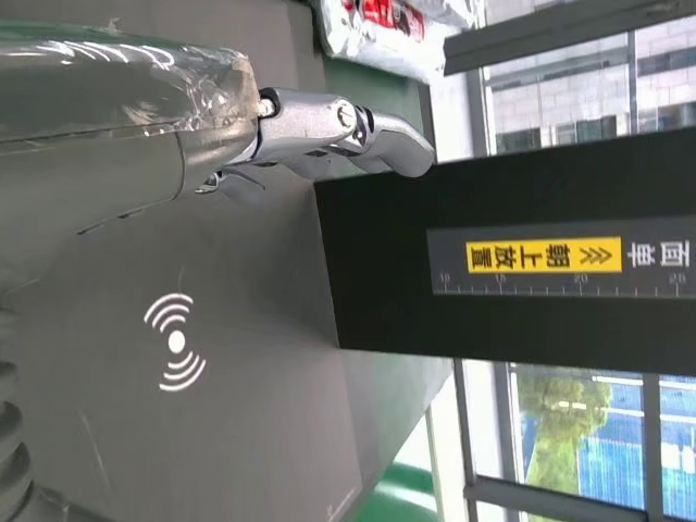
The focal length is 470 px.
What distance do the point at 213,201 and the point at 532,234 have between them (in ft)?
0.70

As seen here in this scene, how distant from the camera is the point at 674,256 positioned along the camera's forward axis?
11.42 inches

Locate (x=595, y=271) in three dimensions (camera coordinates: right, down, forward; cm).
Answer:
(15.8, 0.7, 31.2)

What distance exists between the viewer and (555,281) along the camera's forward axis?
12.78 inches

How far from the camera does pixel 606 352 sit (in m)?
0.32

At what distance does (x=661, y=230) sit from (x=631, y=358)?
0.08 m

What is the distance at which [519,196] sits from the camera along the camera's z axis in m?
0.32

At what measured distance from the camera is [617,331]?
31.3 cm

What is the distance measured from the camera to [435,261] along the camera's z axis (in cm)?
36.3

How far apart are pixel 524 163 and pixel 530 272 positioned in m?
0.07

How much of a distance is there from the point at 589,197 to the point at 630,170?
0.03 meters

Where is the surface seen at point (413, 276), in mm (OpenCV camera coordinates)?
(51, 13, 374)

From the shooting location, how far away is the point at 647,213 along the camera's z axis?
29.2 cm

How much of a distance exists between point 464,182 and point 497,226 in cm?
3.9

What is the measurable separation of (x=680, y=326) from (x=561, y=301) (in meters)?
0.07

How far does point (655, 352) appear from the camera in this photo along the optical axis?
0.30 metres

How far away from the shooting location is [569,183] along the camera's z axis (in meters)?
0.31

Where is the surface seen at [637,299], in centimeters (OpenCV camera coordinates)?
(18.0, 2.4, 30.4)
